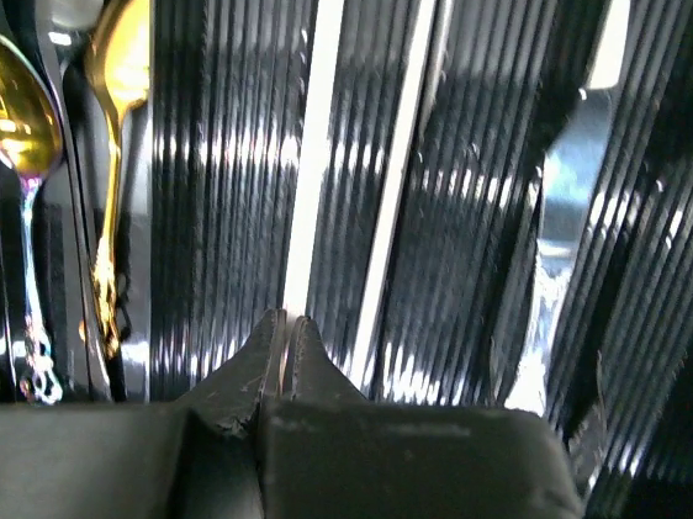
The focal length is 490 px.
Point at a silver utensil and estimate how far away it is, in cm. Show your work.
Pixel: (575, 157)
Endpoints: (541, 183), (592, 195)
Apparent size = √((592 - 541)² + (195 - 183)²) = 52 px
Physical size ≈ 1.9 cm
Depth = focal length · physical size / apparent size = 490 · 1.9 / 52 = 17.9 cm
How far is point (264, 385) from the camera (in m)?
0.090
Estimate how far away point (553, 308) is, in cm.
19.3
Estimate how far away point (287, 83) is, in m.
0.178
